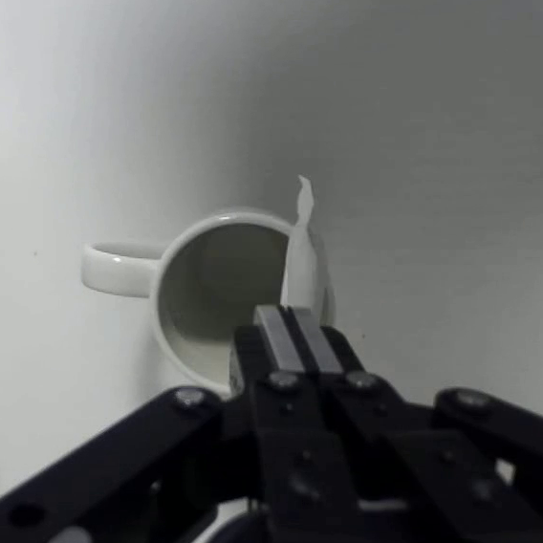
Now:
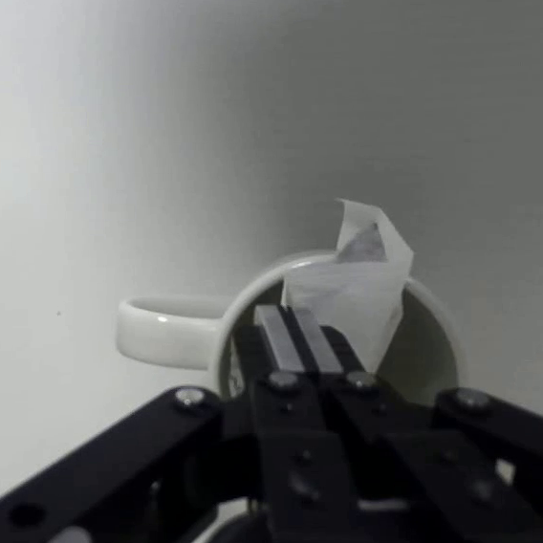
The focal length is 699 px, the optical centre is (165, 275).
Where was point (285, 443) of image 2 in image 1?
on the gripper
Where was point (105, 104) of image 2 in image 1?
[72, 79]
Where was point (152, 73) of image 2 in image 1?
[111, 54]
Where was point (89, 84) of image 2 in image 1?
[59, 62]
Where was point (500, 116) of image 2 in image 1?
[391, 98]
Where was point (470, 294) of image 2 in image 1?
[365, 241]
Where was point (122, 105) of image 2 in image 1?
[87, 80]
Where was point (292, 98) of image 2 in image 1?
[226, 79]
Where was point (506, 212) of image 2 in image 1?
[394, 176]
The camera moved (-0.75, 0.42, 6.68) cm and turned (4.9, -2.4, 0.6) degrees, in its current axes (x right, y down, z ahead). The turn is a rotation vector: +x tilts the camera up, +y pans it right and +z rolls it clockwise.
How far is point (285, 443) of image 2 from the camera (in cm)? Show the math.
Same point in image 1: it moves with the camera, so can't triangulate
Depth: about 10.4 cm
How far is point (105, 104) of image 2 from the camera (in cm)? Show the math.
Same point in image 1: (72, 79)
Lens distortion: small
Corrected for the turn = (72, 79) rotated by (-4.9, 2.4, -0.6) degrees = (102, 144)
Parallax in y = 144 - 104 = 40 px
Pixels from centre = 144 - 275 = -131 px
Depth = (focal length * move down - pixels from centre * move ahead) / parallax = (699 * 0.42 - (-131) * 6.68) / 40 = (293.58 - (-875.08)) / 40 = 1168.66 / 40 = 29.2 cm
